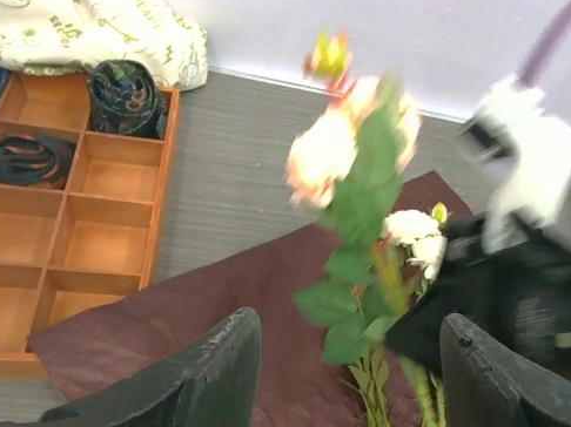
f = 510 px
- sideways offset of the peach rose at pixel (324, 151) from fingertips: 1.7 cm left
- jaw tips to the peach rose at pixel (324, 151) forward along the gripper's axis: 17.0 cm
